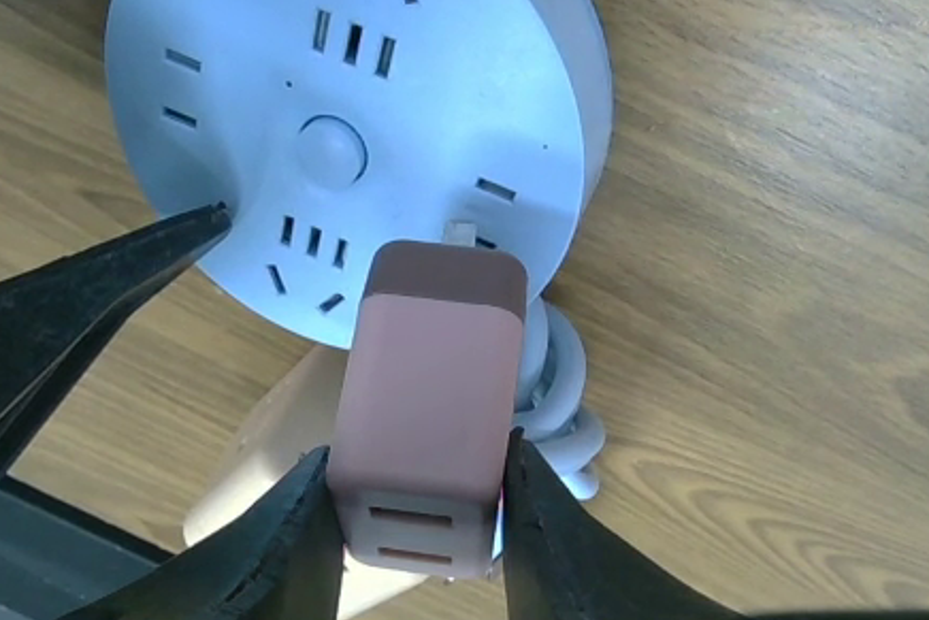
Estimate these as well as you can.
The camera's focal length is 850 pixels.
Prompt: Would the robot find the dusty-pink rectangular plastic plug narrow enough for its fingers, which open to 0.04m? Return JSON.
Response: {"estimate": true}

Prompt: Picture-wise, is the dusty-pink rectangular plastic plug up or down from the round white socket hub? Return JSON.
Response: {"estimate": "down"}

